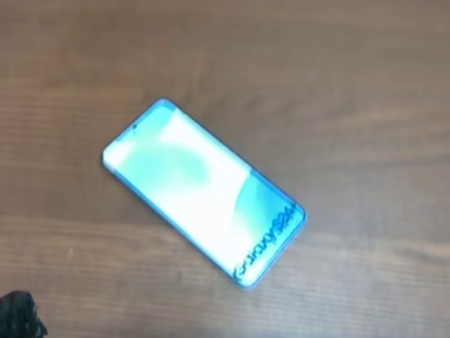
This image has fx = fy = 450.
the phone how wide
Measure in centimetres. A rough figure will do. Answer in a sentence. A gripper closing on the phone needs an opening of about 7 cm.
